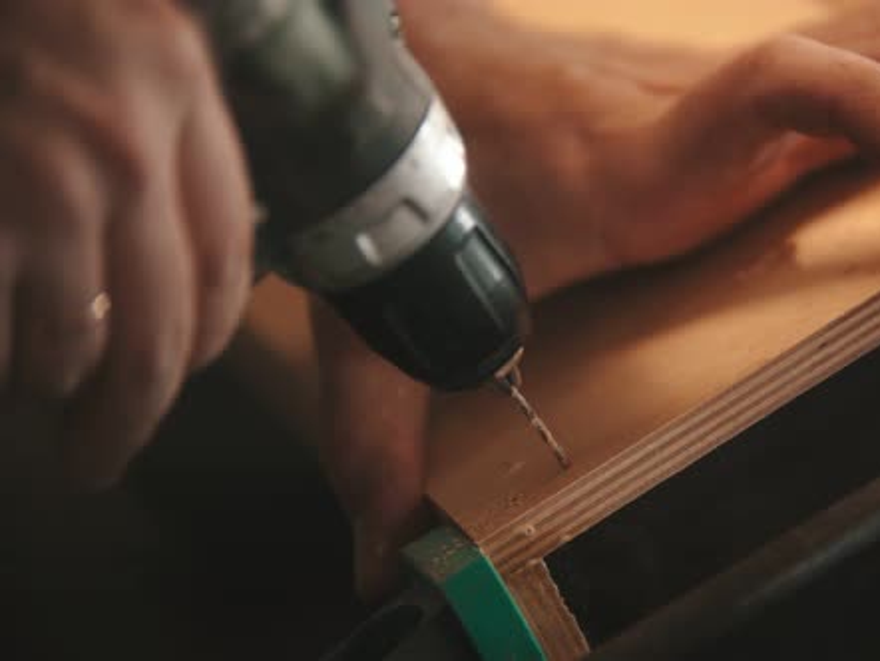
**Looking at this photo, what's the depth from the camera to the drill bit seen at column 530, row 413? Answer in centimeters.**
53.9 cm

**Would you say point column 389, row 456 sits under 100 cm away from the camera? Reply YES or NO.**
YES

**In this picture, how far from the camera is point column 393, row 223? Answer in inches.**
18.0 in

